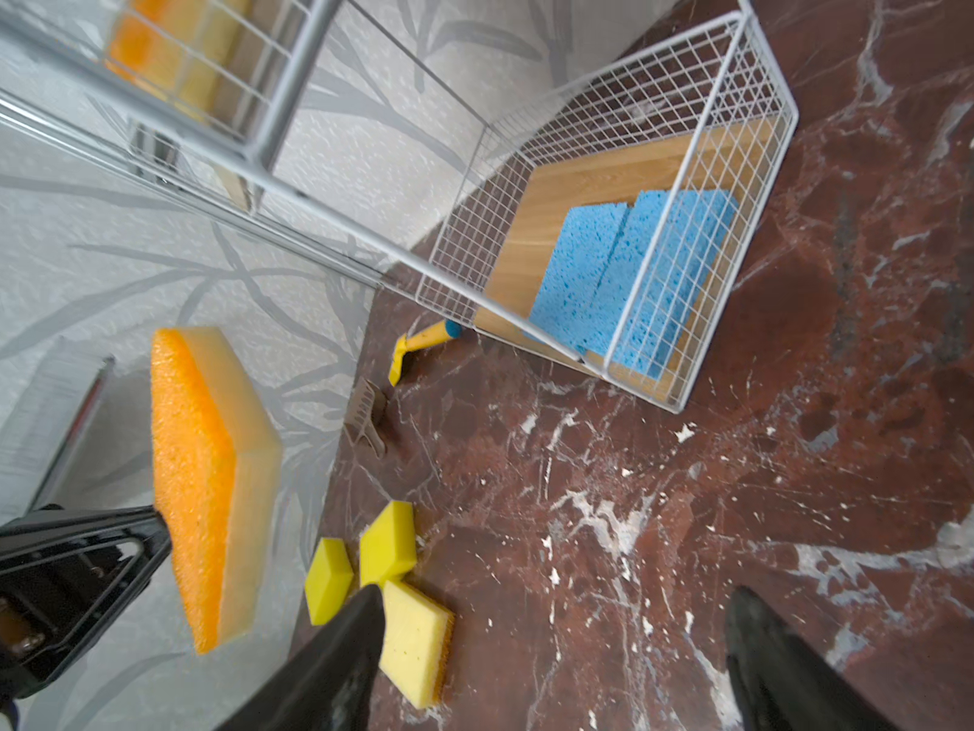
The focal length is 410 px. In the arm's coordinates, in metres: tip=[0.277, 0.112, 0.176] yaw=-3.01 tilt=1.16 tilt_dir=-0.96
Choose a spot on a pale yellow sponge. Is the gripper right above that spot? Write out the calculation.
Pale yellow sponge: at (420, 622)
Spot straight below the gripper: (801, 599)
Gap right in the picture ~ -0.327 m
Gap up in the picture ~ -0.015 m
Picture right, in the arm's axes = (cos(yaw), sin(yaw)) = (cos(-3.01), sin(-3.01)) = (-0.991, -0.131)
Picture up, in the arm's axes = (-sin(yaw), cos(yaw)) = (0.131, -0.991)
Move = gap right * picture right + gap up * picture up = -0.327 * (-0.991, -0.131) + (-0.015) * (0.131, -0.991) = (0.322, 0.058) m
Goal = tip + move = (0.277, 0.112) + (0.322, 0.058) = (0.599, 0.170) m
Length of the move = sqrt(0.322**2 + 0.058**2) = 0.327 m
Lined up (within 0.02 m)? 0.327 >= 0.02, so no
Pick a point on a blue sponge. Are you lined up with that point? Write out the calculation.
Blue sponge: at (590, 229)
Spot straight below the gripper: (801, 599)
Gap right in the picture ~ -0.085 m
Gap up in the picture ~ 0.264 m
Picture right, in the arm's axes = (cos(yaw), sin(yaw)) = (cos(-3.01), sin(-3.01)) = (-0.991, -0.131)
Picture up, in the arm's axes = (-sin(yaw), cos(yaw)) = (0.131, -0.991)
Move = gap right * picture right + gap up * picture up = -0.085 * (-0.991, -0.131) + 0.264 * (0.131, -0.991) = (0.119, -0.250) m
Goal = tip + move = (0.277, 0.112) + (0.119, -0.250) = (0.396, -0.138) m
Length of the move = sqrt(0.119**2 + (-0.250)**2) = 0.277 m
Lined up (within 0.02 m)? 0.277 >= 0.02, so no
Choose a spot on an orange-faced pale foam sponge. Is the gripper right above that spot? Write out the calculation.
Orange-faced pale foam sponge: at (217, 443)
Spot straight below the gripper: (801, 599)
Gap right in the picture ~ -0.088 m
Gap up in the picture ~ 0.044 m
Picture right, in the arm's axes = (cos(yaw), sin(yaw)) = (cos(-3.01), sin(-3.01)) = (-0.991, -0.131)
Picture up, in the arm's axes = (-sin(yaw), cos(yaw)) = (0.131, -0.991)
Move = gap right * picture right + gap up * picture up = -0.088 * (-0.991, -0.131) + 0.044 * (0.131, -0.991) = (0.093, -0.032) m
Goal = tip + move = (0.277, 0.112) + (0.093, -0.032) = (0.370, 0.080) m
Length of the move = sqrt(0.093**2 + (-0.032)**2) = 0.098 m
Lined up (within 0.02 m)? 0.098 >= 0.02, so no
